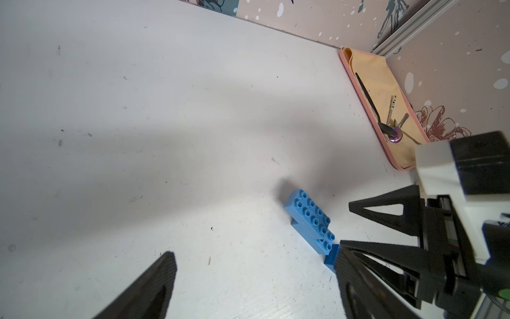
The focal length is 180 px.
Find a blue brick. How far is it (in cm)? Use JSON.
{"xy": [301, 207], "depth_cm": 24.0}
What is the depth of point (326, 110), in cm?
42.0
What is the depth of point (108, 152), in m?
0.204
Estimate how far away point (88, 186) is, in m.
0.186
